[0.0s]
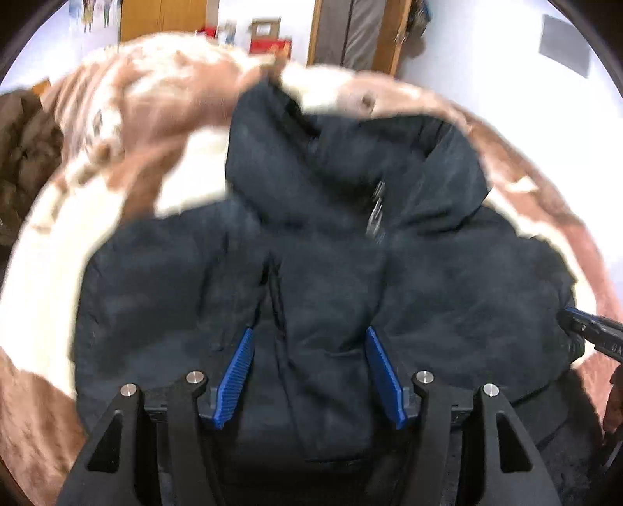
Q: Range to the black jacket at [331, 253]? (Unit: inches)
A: 5.7 in
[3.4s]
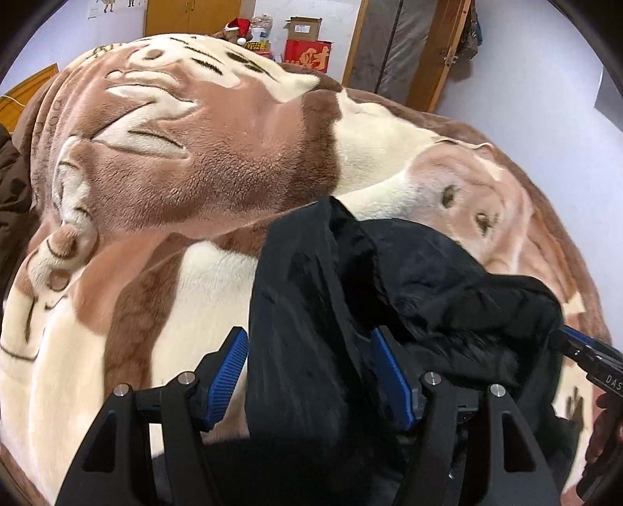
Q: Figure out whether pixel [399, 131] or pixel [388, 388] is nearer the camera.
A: pixel [388, 388]
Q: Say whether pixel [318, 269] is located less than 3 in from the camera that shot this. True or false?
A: false
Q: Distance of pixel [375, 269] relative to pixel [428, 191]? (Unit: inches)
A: 7.2 in
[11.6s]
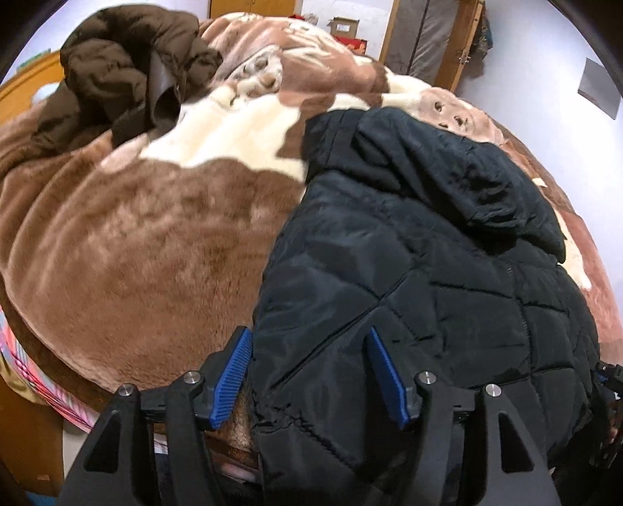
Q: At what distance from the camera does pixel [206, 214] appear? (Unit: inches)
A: 9.3 in
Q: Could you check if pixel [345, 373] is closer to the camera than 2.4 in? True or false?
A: false
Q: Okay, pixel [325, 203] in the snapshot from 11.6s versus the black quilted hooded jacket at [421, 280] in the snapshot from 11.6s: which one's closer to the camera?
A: the black quilted hooded jacket at [421, 280] in the snapshot from 11.6s
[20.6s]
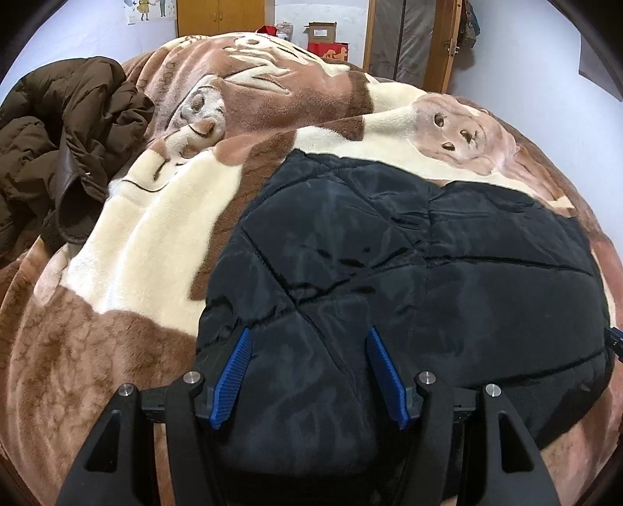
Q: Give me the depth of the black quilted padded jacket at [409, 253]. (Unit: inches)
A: 5.4 in
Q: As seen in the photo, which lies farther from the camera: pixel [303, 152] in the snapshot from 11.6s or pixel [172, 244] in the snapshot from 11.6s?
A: pixel [303, 152] in the snapshot from 11.6s
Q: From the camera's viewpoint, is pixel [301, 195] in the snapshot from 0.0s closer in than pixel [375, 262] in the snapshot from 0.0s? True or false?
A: false
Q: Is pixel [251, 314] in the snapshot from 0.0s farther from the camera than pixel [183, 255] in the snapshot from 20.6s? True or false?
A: false
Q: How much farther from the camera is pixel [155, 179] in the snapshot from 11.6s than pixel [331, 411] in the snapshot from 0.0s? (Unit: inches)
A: 6.6 in
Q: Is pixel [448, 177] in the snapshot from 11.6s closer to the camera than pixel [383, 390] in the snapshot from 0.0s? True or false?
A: false
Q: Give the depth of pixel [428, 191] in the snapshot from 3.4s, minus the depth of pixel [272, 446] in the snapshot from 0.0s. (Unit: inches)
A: 7.1 in
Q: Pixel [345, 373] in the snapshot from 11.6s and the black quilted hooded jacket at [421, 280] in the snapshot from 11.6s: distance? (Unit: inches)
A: 3.6 in
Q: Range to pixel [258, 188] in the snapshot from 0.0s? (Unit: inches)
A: 7.8 in
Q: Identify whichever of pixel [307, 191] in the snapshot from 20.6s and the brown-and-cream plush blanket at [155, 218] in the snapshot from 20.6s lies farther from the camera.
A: the brown-and-cream plush blanket at [155, 218] in the snapshot from 20.6s
